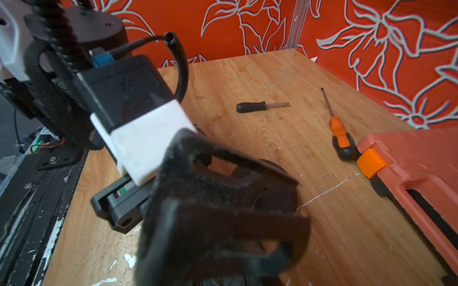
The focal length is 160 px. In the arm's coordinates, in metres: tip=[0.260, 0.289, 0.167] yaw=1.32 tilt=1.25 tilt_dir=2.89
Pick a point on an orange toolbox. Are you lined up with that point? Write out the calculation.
Orange toolbox: pixel (408, 162)
Going straight down, the gripper lands at: (223, 273)
Gap right in the image ≈ 0.274 m
Gap up in the image ≈ 0.118 m
Image right, in the arm's axes = (cos(yaw), sin(yaw)) = (cos(1.32), sin(1.32)) = (0.248, 0.969)
Image up, in the arm's axes = (-sin(yaw), cos(yaw)) = (-0.969, 0.248)
Move = gap right × image right + gap up × image up = 0.274 × (0.248, 0.969) + 0.118 × (-0.969, 0.248) = (-0.046, 0.295) m
New position = tip + move = (0.260, 0.289) + (-0.046, 0.295) = (0.214, 0.584) m
Distance to move = √((-0.046)² + 0.295²) = 0.299 m
Lined up (within 0.02 m)? 0.299 ≥ 0.02, so no
